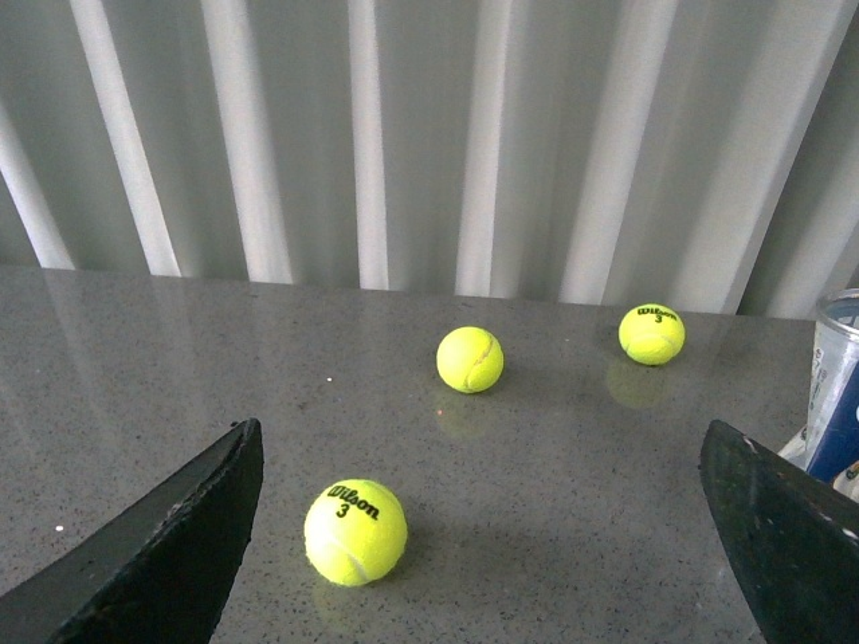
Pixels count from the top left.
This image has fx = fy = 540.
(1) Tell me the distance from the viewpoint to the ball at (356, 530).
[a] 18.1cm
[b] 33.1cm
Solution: b
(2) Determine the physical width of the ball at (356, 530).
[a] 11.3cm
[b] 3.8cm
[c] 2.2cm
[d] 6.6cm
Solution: d
